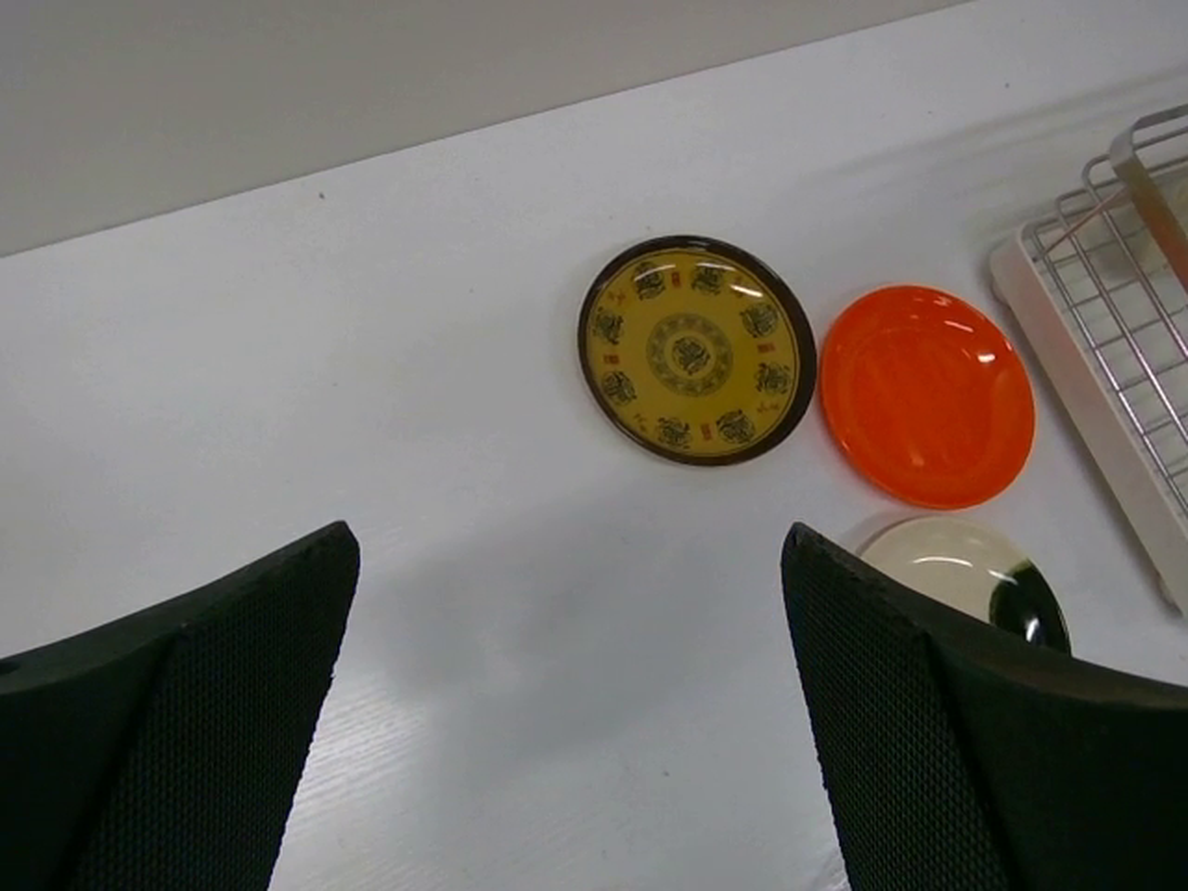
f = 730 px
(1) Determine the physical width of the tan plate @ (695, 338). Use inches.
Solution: About 5.9 inches.
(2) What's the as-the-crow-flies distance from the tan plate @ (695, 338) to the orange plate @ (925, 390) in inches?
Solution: About 6.2 inches.
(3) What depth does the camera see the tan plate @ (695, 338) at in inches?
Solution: About 18.1 inches.
